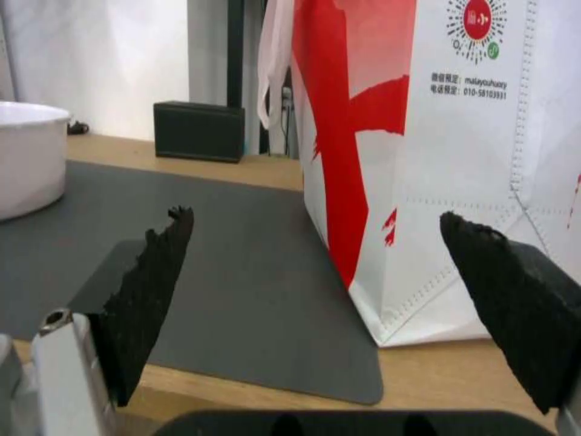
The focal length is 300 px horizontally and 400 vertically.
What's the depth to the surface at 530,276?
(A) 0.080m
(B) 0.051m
A
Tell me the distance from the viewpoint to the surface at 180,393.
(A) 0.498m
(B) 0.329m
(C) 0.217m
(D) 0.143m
C
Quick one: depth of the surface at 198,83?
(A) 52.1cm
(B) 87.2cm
B
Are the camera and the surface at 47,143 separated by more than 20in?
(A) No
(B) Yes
A
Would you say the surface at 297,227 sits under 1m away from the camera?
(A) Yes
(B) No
A
